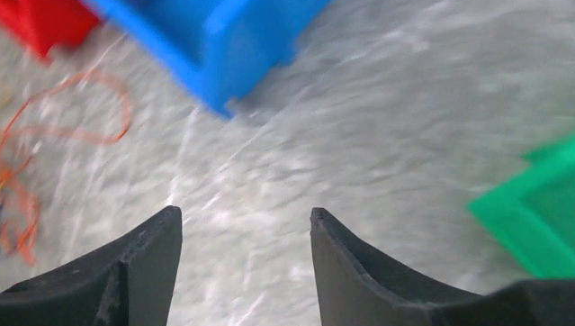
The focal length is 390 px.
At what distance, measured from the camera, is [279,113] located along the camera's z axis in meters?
0.299

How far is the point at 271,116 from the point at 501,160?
161 mm

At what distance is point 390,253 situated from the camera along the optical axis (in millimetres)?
275

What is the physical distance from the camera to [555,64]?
10.65 inches

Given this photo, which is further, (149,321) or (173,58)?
(173,58)

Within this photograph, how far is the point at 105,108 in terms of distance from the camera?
325mm

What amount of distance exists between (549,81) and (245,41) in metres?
0.203

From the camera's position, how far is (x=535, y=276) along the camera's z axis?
231mm

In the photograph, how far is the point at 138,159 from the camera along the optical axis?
1.032ft

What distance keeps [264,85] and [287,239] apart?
11.9 centimetres

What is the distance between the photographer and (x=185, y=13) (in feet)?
1.041

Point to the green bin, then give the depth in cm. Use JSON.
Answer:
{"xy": [573, 212], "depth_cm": 25.5}

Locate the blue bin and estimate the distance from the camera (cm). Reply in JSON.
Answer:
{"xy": [230, 4], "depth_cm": 19.3}

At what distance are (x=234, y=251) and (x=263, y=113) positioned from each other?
0.108 meters

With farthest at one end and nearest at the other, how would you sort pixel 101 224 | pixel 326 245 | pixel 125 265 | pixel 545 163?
pixel 101 224 → pixel 545 163 → pixel 326 245 → pixel 125 265

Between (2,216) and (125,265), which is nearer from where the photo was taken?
(125,265)

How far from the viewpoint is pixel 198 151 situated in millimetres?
306

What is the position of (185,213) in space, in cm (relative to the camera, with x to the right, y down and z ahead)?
(-8.0, 4.0, 30.3)

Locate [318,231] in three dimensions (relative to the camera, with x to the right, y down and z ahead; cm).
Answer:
(1.0, 2.2, 12.7)
